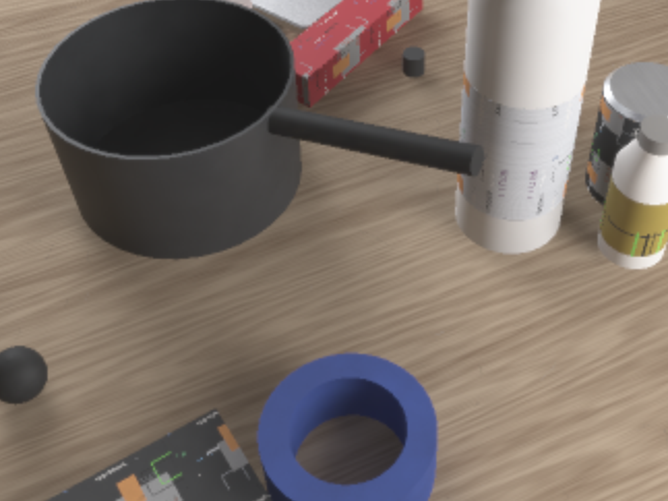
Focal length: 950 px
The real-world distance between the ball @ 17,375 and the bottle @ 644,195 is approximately 458 mm.
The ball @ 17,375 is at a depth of 670 mm.
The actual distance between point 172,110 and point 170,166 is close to 208 mm.
